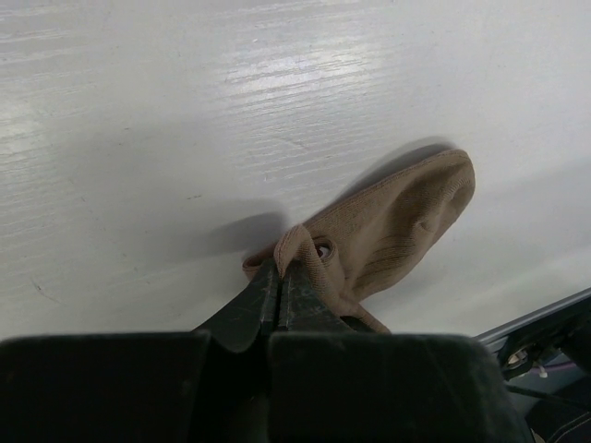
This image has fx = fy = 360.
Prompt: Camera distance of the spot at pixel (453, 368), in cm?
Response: 3.2 cm

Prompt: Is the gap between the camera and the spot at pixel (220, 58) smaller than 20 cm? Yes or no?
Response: yes

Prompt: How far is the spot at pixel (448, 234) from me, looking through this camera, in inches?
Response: 8.2 in

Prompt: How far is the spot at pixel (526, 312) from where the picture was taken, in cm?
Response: 34.2 cm

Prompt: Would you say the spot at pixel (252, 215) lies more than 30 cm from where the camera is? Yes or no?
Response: no

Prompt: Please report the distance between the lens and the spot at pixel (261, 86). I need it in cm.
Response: 11.6 cm

